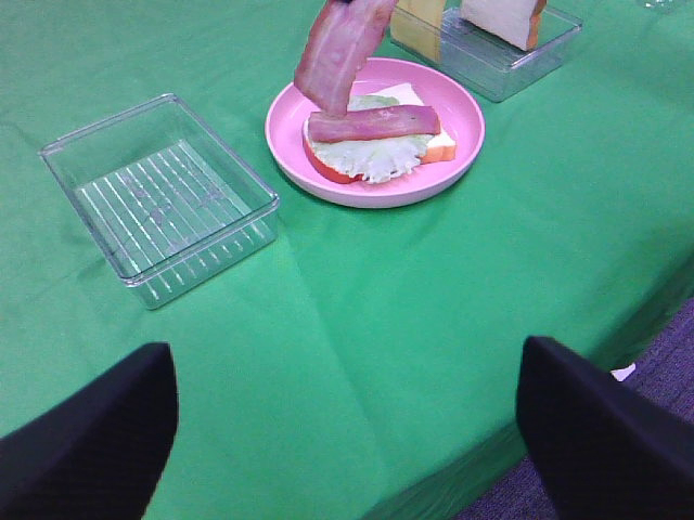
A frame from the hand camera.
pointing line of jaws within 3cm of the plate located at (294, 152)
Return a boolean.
False
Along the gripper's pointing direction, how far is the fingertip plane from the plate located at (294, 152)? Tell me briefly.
It's 41.9cm.
